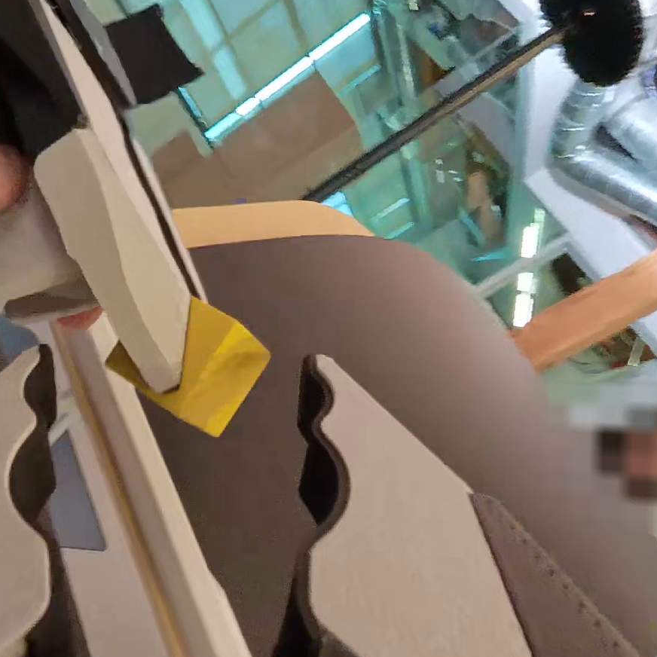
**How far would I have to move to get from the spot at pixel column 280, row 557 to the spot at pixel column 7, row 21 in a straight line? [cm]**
Straight line: 21.8 centimetres.

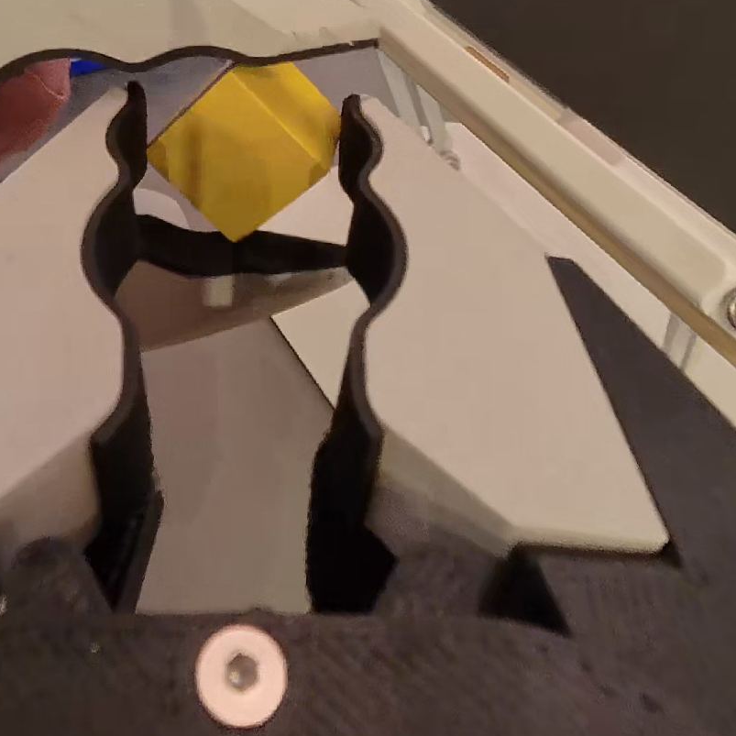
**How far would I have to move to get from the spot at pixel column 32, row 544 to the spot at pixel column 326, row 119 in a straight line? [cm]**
Straight line: 8.8 centimetres.

